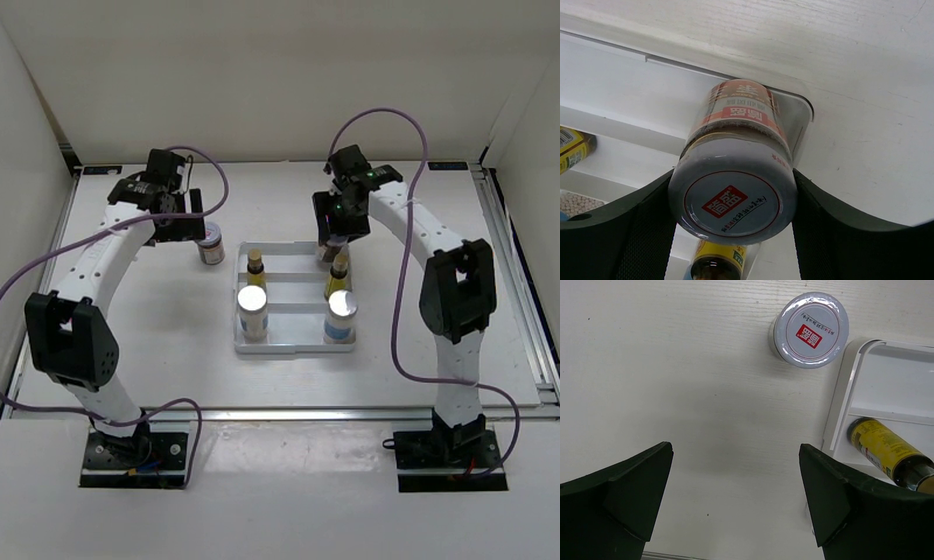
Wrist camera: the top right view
### How far does the camera sit from point (x=757, y=163)? Reply in plain English.
Roughly 99 millimetres from the viewpoint.

### Compute the depth difference, point (x=797, y=56) minus point (x=737, y=197). Reply in plain English.
Approximately 101 millimetres.

### does the brown grey-lidded jar at (x=740, y=119) exceed 200 millimetres in distance from the camera
no

### Say which is more distant from the camera: point (x=813, y=88) or point (x=704, y=128). Reply in plain English.
That would be point (x=813, y=88).

### Which has the lower depth value, point (x=856, y=33) or point (x=693, y=244)? Reply in plain English.
Going with point (x=856, y=33).

### Please compute the straight-line distance between point (x=797, y=56) and the brown grey-lidded jar at (x=740, y=119). Reply in plain English.
approx 115 millimetres

